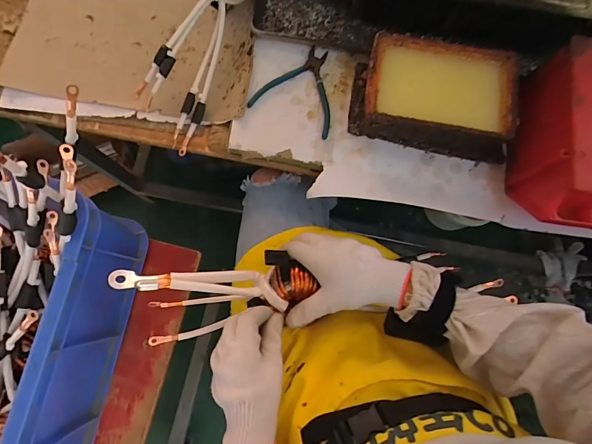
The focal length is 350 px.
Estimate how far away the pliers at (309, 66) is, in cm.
53.4
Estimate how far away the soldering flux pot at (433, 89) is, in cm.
50.5
